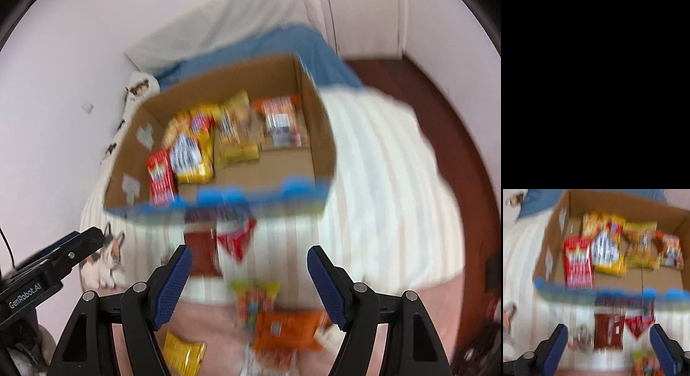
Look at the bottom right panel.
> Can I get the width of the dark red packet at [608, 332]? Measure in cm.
5.8 centimeters
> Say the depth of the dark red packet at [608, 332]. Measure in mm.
286 millimeters
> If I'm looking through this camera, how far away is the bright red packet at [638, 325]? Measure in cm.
29.9 centimeters
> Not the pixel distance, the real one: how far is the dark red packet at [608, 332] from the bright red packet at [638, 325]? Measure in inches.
2.6 inches
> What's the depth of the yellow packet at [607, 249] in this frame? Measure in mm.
307 millimeters
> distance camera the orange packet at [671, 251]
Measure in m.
0.328 meters
